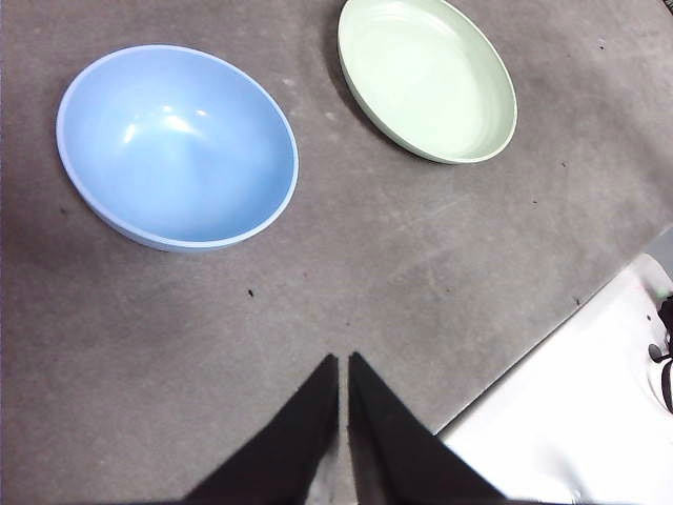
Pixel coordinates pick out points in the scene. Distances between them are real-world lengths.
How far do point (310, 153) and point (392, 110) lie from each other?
4.00 inches

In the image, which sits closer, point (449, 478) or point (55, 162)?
point (449, 478)

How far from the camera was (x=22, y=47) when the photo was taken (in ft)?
1.043

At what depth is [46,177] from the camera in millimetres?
297

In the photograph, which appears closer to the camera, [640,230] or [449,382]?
[449,382]

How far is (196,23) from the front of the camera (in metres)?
0.386

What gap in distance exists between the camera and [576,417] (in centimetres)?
41.1

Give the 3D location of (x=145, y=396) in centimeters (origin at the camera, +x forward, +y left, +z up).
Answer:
(27.7, 11.5, -8.3)

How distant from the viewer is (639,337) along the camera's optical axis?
19.04 inches

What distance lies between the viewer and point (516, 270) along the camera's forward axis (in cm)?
44.4

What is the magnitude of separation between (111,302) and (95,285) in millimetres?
14

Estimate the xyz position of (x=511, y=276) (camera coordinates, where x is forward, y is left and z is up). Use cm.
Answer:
(43.9, -15.3, -2.1)

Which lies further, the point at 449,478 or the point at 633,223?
the point at 633,223

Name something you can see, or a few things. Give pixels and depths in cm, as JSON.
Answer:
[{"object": "bowl", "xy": [177, 145], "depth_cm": 33.1}]

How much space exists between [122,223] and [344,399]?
180 millimetres

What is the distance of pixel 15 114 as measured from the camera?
0.302m

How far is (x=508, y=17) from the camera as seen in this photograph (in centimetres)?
59.2

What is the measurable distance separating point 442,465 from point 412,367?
294 mm
